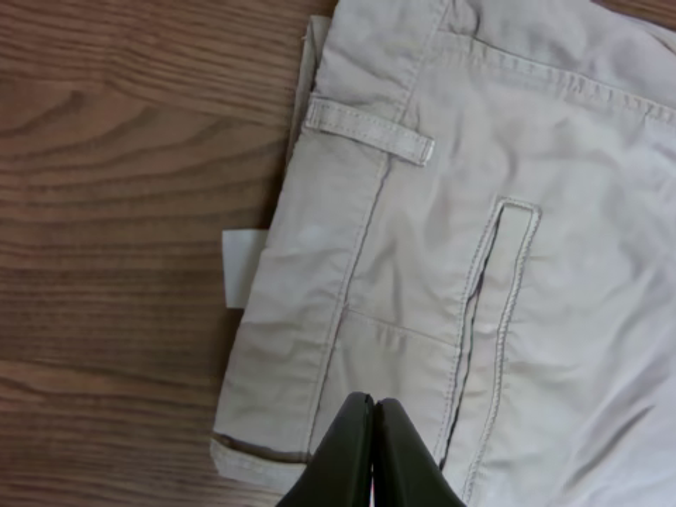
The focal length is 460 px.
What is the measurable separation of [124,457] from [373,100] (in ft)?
0.64

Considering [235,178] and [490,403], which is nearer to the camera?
[490,403]

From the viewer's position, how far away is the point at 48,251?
0.21 m

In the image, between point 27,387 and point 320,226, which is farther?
point 27,387

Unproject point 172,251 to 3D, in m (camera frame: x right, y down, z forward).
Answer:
(-0.075, -0.001, 0.215)

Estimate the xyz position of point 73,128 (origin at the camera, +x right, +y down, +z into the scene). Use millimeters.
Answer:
(-114, -54, 208)

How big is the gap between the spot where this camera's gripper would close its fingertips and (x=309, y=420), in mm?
93

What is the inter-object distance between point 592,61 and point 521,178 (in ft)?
0.21

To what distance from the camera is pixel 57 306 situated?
0.693 ft

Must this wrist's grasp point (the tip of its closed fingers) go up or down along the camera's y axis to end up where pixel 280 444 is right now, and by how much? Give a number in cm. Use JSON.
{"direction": "down", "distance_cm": 4.1}

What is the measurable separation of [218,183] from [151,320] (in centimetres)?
7.0

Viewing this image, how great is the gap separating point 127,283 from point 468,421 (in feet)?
0.53

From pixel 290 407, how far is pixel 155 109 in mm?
143

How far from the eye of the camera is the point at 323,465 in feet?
0.21

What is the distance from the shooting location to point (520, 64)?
0.646ft

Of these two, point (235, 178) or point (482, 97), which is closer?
point (482, 97)

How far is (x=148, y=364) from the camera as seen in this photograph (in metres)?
0.22

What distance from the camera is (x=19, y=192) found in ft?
0.68

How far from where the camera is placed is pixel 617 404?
201 millimetres

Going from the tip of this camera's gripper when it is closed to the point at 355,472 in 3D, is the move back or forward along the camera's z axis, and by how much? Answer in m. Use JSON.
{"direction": "back", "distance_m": 0.033}

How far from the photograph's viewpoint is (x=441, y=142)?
193mm

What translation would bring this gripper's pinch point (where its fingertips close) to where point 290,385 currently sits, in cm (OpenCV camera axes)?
(-2.5, 1.8, 8.8)

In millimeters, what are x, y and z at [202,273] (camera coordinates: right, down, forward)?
(-62, 9, 217)

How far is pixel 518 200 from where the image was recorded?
0.20 meters

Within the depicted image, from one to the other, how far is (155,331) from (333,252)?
3.65 inches
